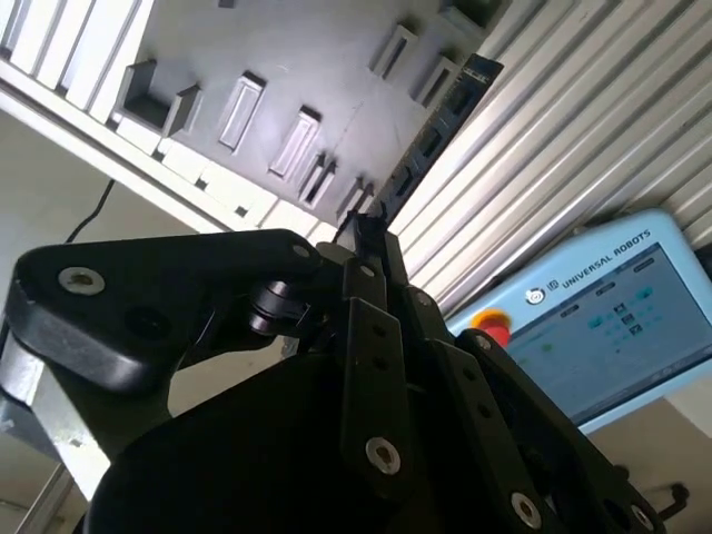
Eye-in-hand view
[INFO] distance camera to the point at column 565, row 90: 33.2 centimeters.
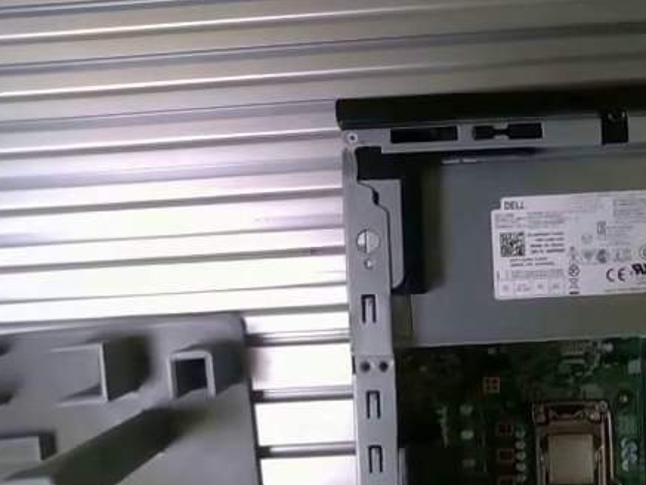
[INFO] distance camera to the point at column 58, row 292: 43.0 centimeters.
